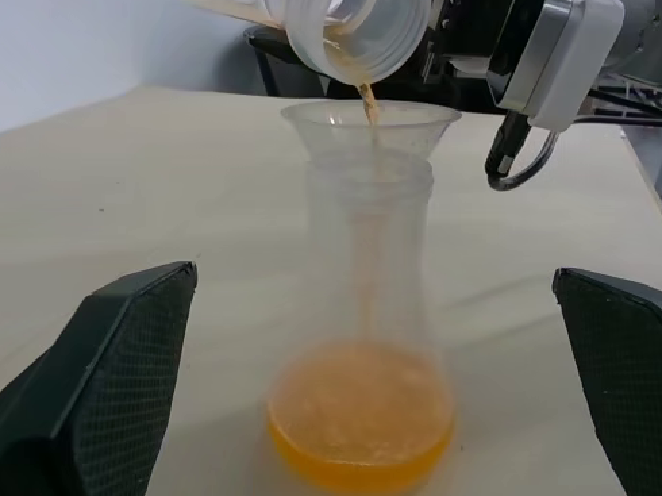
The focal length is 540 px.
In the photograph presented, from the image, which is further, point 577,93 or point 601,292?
point 577,93

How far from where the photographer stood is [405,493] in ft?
0.675

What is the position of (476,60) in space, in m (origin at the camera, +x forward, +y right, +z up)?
(0.206, 0.056, 0.073)

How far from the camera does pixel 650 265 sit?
1.205 ft

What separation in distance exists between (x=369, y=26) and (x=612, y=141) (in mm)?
508

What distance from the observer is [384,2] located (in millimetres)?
189

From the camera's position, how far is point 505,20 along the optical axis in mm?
190

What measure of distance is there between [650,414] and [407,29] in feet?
0.529

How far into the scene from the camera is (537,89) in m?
0.182

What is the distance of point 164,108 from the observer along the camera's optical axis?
0.762m

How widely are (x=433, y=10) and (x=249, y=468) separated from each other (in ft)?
0.637

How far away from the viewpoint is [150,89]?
83.4 centimetres

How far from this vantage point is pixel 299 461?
0.211 meters

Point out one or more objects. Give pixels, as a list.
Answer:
- funnel (372, 127)
- orange liquid (361, 420)

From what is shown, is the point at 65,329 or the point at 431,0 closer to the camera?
the point at 65,329

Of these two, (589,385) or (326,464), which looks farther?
(326,464)

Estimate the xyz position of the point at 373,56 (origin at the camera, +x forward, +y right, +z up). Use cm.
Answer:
(19.8, 1.6, 7.1)
